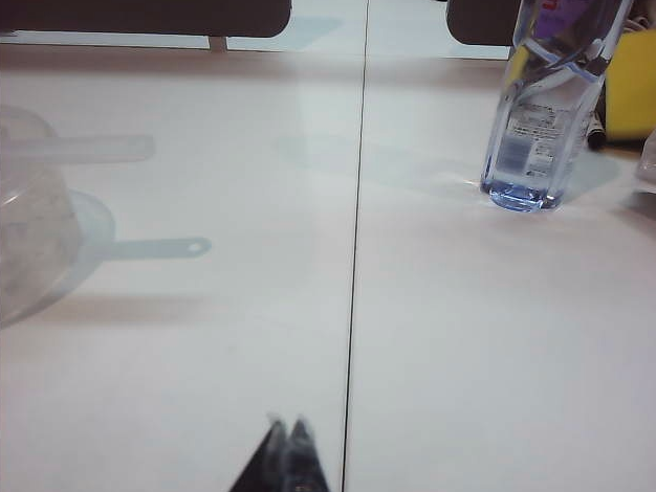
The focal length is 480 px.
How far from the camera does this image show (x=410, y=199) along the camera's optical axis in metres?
0.38

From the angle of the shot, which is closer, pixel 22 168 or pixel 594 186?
pixel 22 168

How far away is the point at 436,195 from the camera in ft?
1.26

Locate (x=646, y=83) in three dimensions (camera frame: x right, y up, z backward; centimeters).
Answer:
(28.8, 14.8, -42.8)

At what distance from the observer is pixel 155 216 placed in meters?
0.35

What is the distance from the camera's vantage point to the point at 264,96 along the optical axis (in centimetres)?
54.0

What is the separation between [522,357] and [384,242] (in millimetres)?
119

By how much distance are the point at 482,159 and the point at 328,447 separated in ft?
1.02

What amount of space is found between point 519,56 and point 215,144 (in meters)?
0.27

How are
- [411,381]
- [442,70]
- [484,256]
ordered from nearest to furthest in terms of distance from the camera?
[411,381] → [484,256] → [442,70]

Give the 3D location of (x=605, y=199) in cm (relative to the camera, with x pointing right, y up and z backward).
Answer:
(22.4, 3.8, -38.5)

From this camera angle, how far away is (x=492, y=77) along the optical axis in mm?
609

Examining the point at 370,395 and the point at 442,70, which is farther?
the point at 442,70

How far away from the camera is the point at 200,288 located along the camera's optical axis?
0.29m

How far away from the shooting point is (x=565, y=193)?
392mm

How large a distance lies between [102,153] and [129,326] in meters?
0.22

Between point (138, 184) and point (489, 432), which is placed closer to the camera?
point (489, 432)

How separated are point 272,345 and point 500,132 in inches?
9.08

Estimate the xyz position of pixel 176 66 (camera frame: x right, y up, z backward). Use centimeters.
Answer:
(-19.3, 22.9, -61.3)

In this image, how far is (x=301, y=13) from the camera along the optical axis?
837mm

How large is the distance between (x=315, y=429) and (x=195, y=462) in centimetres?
5.4

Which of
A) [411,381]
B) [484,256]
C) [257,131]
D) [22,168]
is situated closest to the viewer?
[411,381]

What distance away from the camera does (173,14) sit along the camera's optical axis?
2.046 ft
